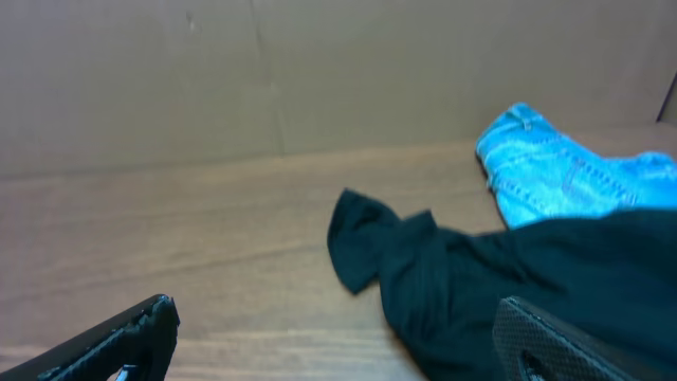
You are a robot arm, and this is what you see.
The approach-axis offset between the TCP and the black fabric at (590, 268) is 17.7 cm.
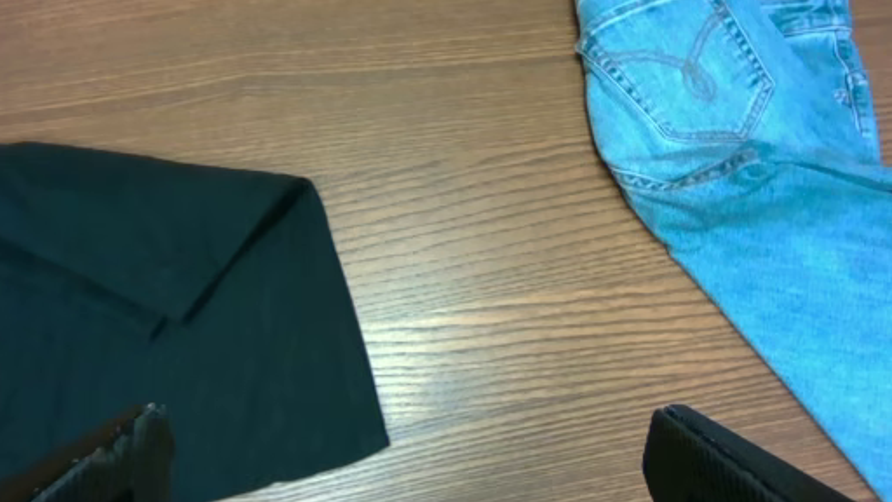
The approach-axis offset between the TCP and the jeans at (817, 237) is 29.4 cm.
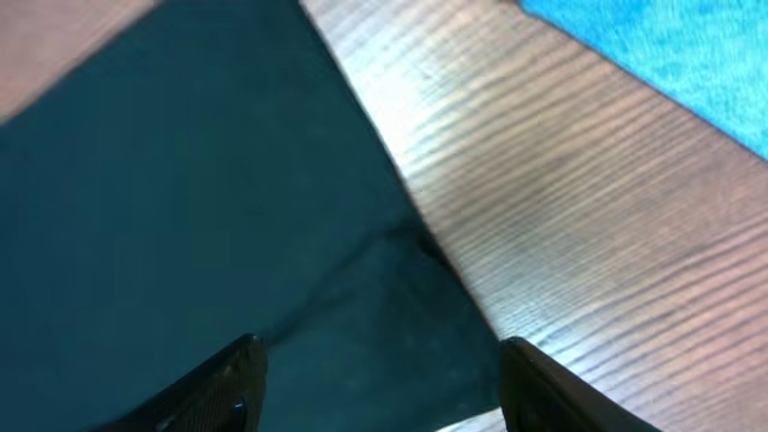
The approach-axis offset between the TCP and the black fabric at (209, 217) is 17.3 cm.
